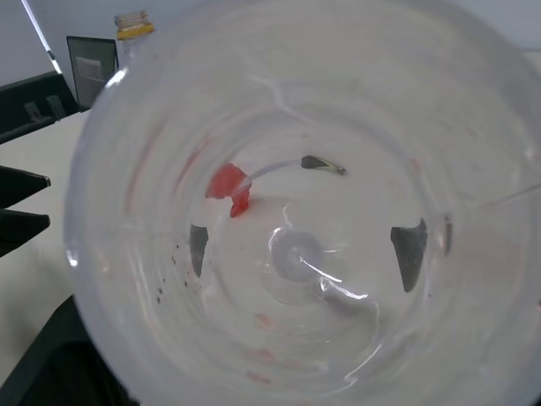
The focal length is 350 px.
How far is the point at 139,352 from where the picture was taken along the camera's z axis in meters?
0.070

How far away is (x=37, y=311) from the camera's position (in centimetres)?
25.6

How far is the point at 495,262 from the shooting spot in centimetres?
8.0

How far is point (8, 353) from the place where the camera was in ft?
0.754

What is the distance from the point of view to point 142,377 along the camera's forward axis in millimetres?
67

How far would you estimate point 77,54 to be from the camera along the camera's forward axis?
915mm

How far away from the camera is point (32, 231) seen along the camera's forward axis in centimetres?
17.9

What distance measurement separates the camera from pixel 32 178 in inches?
9.07

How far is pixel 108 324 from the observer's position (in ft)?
0.230
